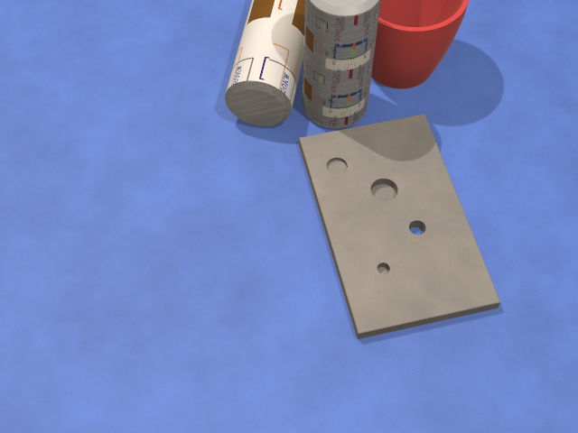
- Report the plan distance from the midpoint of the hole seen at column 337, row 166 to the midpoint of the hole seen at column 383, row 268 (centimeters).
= 9.4
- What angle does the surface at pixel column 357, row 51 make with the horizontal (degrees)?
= 90
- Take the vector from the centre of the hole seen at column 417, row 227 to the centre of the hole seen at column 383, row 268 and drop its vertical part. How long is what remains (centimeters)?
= 4.3
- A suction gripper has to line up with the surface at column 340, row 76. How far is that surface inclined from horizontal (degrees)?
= 90
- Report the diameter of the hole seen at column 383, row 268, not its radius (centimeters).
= 0.9
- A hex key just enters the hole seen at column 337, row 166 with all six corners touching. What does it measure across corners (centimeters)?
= 1.6
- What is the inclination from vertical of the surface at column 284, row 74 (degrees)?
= 48
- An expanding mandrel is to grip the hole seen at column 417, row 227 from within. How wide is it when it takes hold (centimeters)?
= 1.3
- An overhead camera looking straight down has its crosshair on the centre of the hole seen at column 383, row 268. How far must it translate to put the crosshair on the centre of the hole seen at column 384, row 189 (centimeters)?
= 6.7
